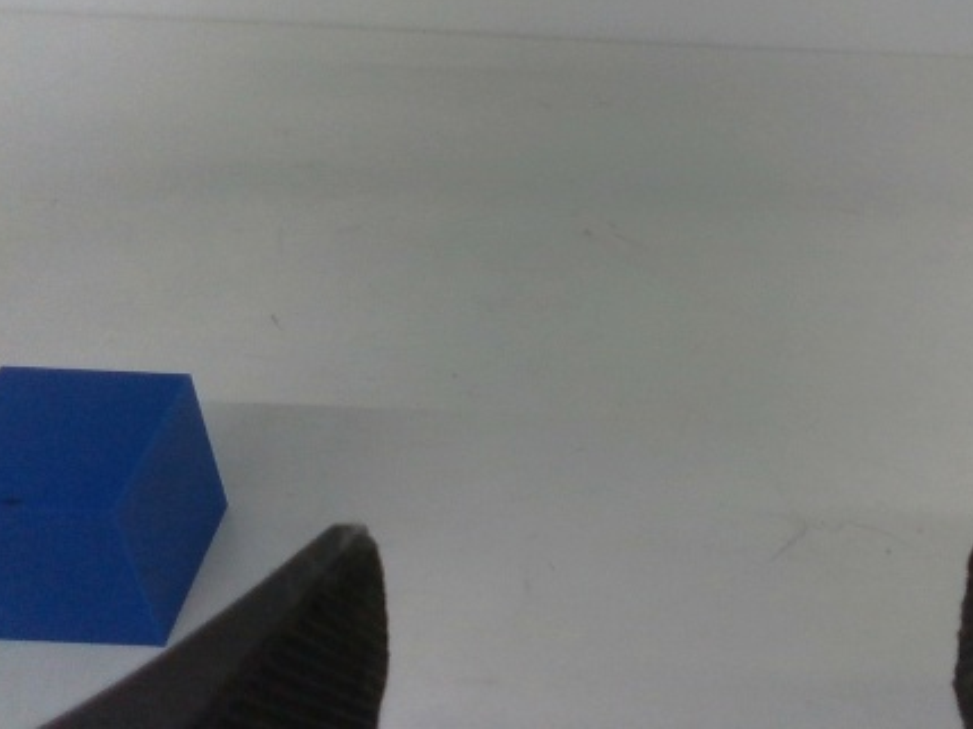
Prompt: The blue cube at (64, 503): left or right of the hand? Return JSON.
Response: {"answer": "left"}

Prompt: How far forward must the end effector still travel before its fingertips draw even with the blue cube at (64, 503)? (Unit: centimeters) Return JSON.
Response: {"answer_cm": 10.9}

